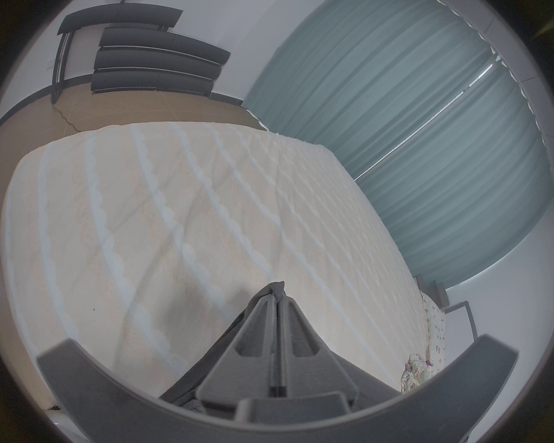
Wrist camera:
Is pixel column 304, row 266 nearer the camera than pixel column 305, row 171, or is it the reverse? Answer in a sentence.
Of pixel column 304, row 266 and pixel column 305, row 171, the lower depth value goes to pixel column 304, row 266.
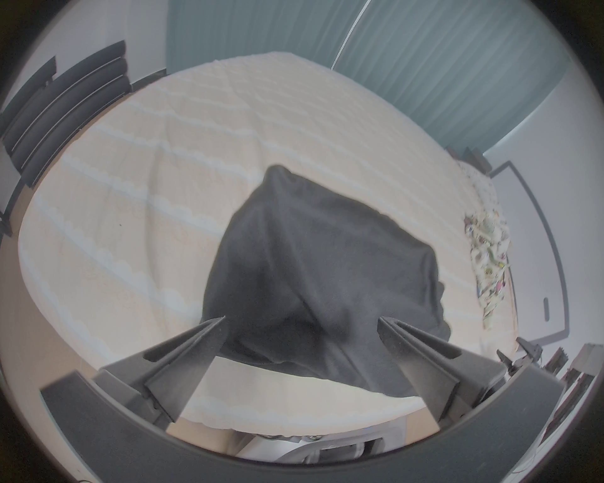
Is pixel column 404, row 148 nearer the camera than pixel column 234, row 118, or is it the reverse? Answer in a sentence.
Of pixel column 404, row 148 and pixel column 234, row 118, the lower depth value goes to pixel column 234, row 118.
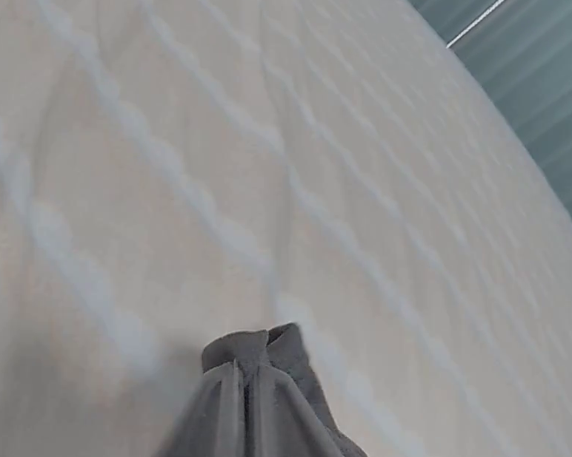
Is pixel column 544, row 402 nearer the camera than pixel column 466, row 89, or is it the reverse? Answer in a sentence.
Of pixel column 544, row 402 and pixel column 466, row 89, the lower depth value goes to pixel column 544, row 402.
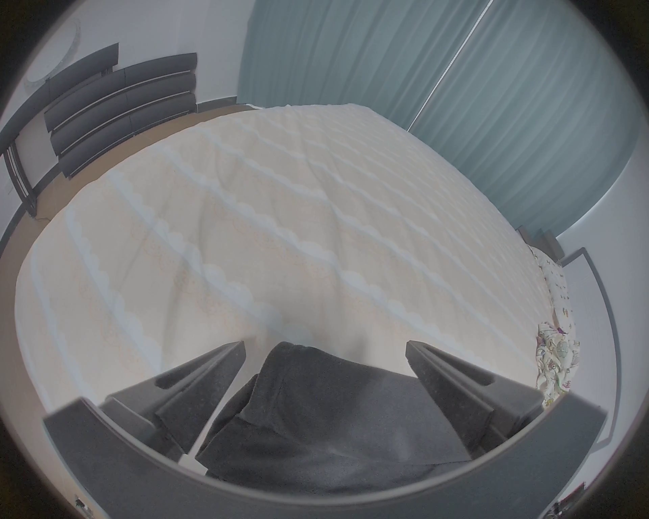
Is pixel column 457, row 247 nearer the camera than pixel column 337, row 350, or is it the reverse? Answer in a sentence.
Of pixel column 457, row 247 and pixel column 337, row 350, the lower depth value goes to pixel column 337, row 350.
